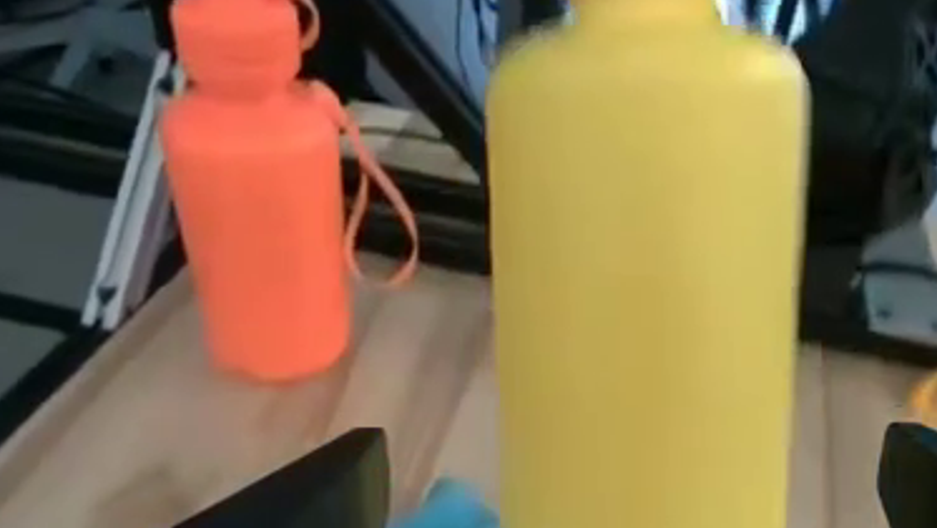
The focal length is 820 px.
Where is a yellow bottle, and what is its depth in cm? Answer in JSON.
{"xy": [644, 101], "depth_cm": 14.9}
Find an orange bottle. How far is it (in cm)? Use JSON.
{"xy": [254, 124], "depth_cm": 32.9}
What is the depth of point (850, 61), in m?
0.382
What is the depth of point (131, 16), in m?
2.497
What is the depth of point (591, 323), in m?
0.163
